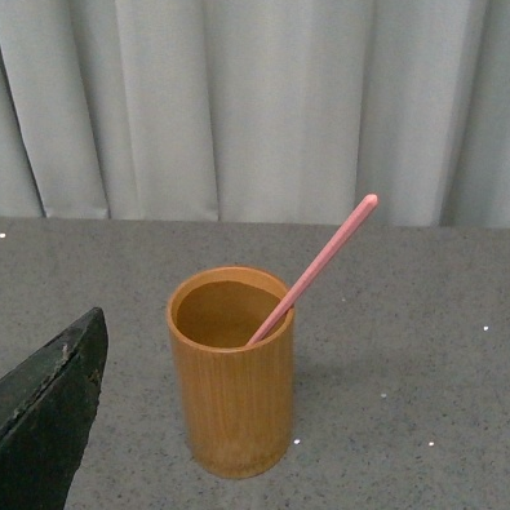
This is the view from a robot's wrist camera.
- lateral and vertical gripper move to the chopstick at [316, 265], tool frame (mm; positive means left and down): [-22, 110]
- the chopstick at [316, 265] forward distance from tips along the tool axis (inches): 7
